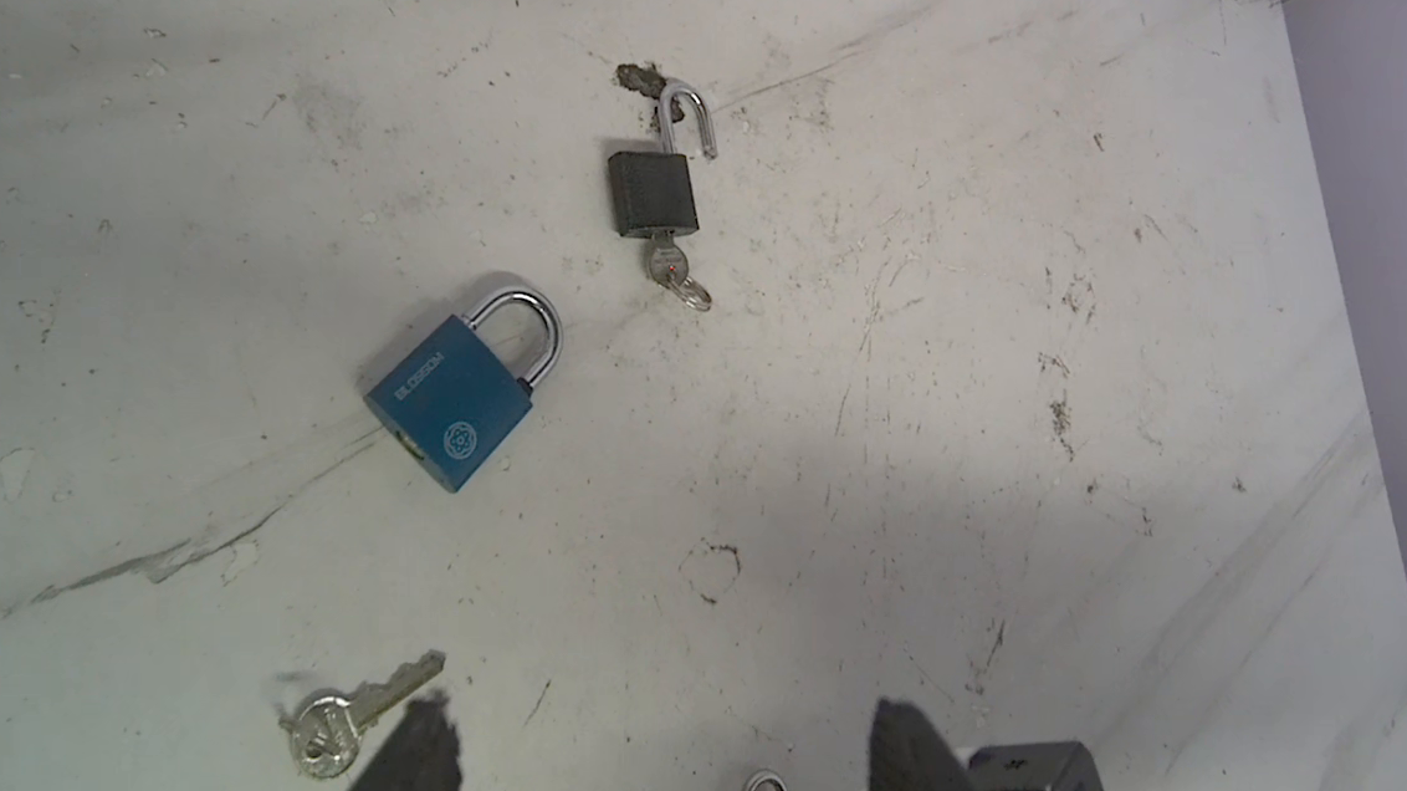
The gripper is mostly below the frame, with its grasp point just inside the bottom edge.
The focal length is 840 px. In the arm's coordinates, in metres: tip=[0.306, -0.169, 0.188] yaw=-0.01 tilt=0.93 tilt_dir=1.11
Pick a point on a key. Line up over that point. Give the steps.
Key: at (328, 725)
Going straight down, the gripper lands at: (354, 667)
Error right in the picture ≈ -0.006 m
Error up in the picture ≈ -0.013 m
Picture right, in the arm's axes = (cos(yaw), sin(yaw)) = (cos(-0.01), sin(-0.01)) = (1.000, -0.010)
Picture up, in the arm's axes = (-sin(yaw), cos(yaw)) = (0.010, 1.000)
Move = error right × picture right + error up × picture up = -0.006 × (1.000, -0.010) + (-0.013) × (0.010, 1.000) = (-0.006, -0.013) m
New position = tip + move = (0.306, -0.169) + (-0.006, -0.013) = (0.300, -0.182) m
Distance to move = √((-0.006)² + (-0.013)²) = 0.014 m
Lined up already (within 0.02 m)? 0.014 < 0.02, so yes
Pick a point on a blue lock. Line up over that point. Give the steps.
Blue lock: at (453, 398)
Going straight down, the gripper lands at: (354, 667)
Error right in the picture ≈ 0.016 m
Error up in the picture ≈ 0.068 m
Picture right, in the arm's axes = (cos(yaw), sin(yaw)) = (cos(-0.01), sin(-0.01)) = (1.000, -0.010)
Picture up, in the arm's axes = (-sin(yaw), cos(yaw)) = (0.010, 1.000)
Move = error right × picture right + error up × picture up = 0.016 × (1.000, -0.010) + 0.068 × (0.010, 1.000) = (0.017, 0.068) m
New position = tip + move = (0.306, -0.169) + (0.017, 0.068) = (0.323, -0.101) m
Distance to move = √(0.017² + 0.068²) = 0.070 m
Lined up already (within 0.02 m)? 0.070 ≥ 0.02, so no
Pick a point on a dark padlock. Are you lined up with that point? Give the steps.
Dark padlock: at (651, 190)
Going straight down, the gripper lands at: (354, 667)
Error right in the picture ≈ 0.084 m
Error up in the picture ≈ 0.148 m
Picture right, in the arm's axes = (cos(yaw), sin(yaw)) = (cos(-0.01), sin(-0.01)) = (1.000, -0.010)
Picture up, in the arm's axes = (-sin(yaw), cos(yaw)) = (0.010, 1.000)
Move = error right × picture right + error up × picture up = 0.084 × (1.000, -0.010) + 0.148 × (0.010, 1.000) = (0.085, 0.147) m
New position = tip + move = (0.306, -0.169) + (0.085, 0.147) = (0.391, -0.022) m
Distance to move = √(0.085² + 0.147²) = 0.170 m
Lined up (within 0.02 m)? 0.170 ≥ 0.02, so no
